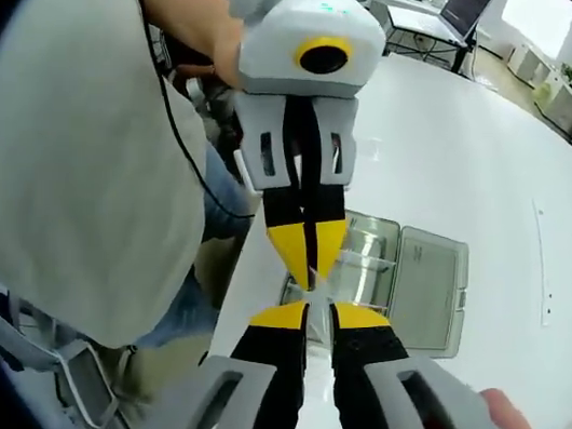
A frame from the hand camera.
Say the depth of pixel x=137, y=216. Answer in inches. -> Close to 7.0 inches.
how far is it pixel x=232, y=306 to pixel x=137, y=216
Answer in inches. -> Looks like 6.7 inches.
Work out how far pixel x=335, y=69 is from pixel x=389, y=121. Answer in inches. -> They're about 14.7 inches apart.
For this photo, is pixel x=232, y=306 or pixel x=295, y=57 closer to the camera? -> Pixel x=295, y=57 sits closer.
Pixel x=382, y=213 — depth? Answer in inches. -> 12.5 inches.
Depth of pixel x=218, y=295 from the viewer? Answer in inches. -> The camera is 39.3 inches from pixel x=218, y=295.
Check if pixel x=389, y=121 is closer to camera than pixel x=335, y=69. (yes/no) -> No
